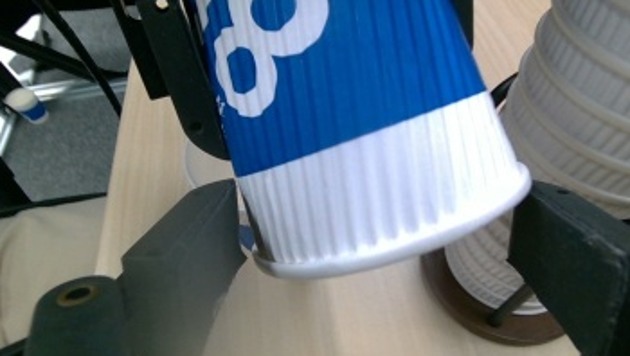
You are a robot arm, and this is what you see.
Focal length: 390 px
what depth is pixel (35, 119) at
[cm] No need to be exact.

135 centimetres

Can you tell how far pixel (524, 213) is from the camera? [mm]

103 millimetres

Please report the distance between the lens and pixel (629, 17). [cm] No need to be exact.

9 centimetres

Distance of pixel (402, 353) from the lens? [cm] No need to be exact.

23 centimetres

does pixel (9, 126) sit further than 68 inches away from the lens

No

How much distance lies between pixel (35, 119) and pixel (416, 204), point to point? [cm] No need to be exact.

161 centimetres

